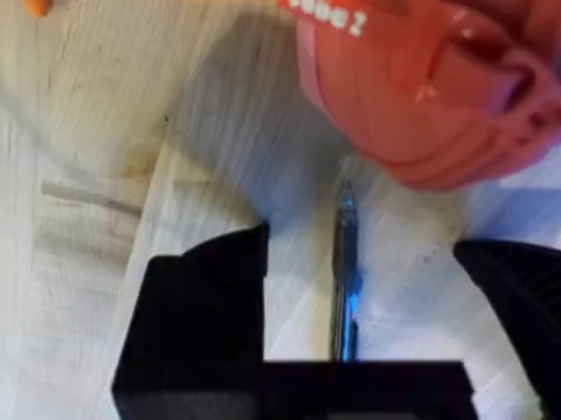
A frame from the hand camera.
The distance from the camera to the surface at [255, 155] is 18.3 cm.
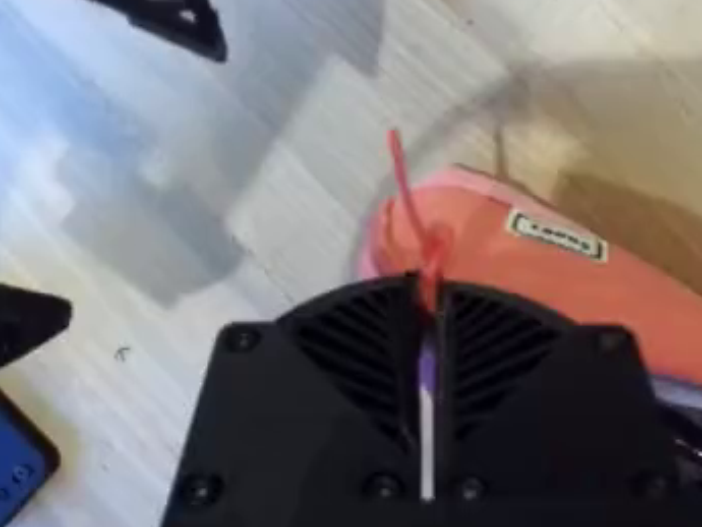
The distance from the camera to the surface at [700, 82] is 27.3 cm.
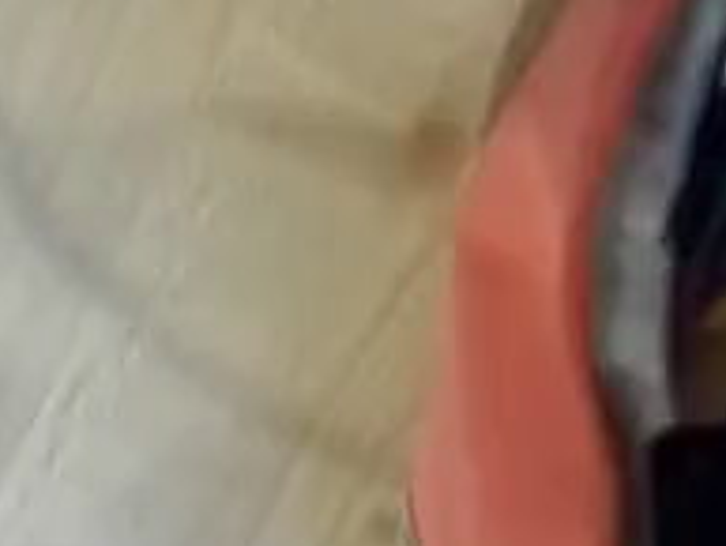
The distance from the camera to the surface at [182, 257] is 26.1 cm.
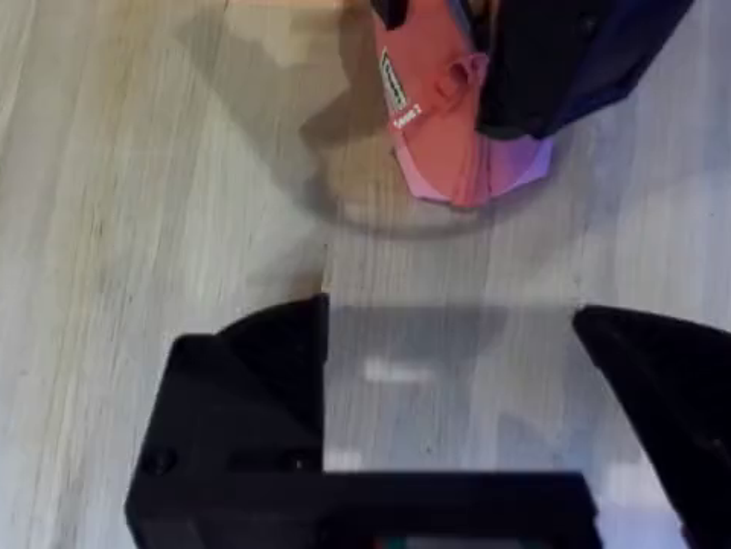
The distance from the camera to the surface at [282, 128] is 33.7 cm.
